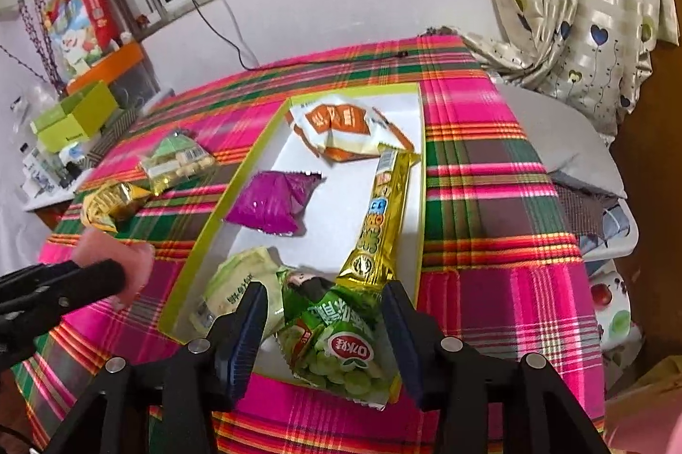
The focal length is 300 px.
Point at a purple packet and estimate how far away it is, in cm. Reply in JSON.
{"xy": [276, 198], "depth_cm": 21.2}
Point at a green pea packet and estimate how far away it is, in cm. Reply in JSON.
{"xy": [339, 351], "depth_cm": 11.5}
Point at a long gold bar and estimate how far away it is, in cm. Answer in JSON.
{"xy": [379, 217], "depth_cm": 17.9}
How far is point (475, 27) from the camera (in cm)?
54.0
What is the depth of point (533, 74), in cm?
50.4
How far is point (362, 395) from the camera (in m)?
0.105
